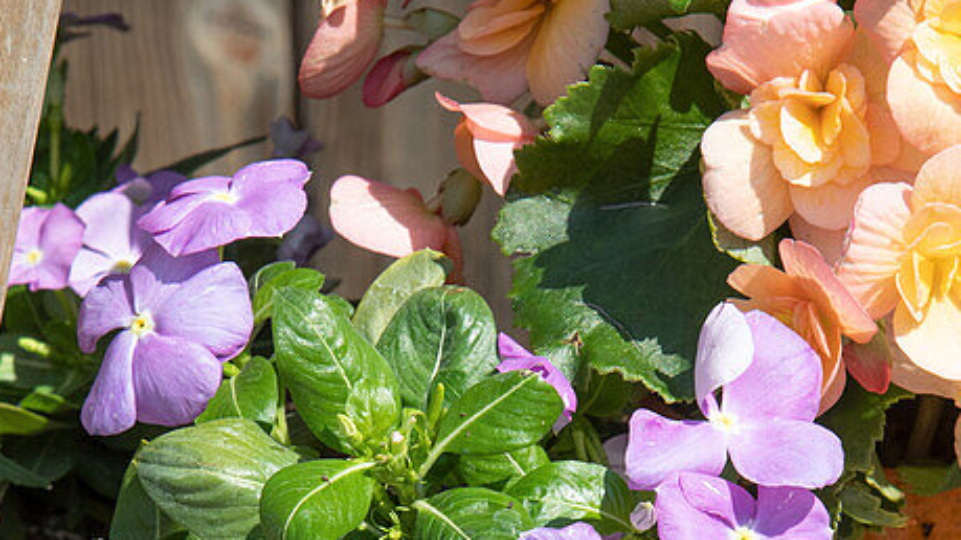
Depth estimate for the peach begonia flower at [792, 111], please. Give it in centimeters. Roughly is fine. 74 centimeters.
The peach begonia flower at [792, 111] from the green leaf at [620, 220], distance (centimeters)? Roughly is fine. 6 centimeters.
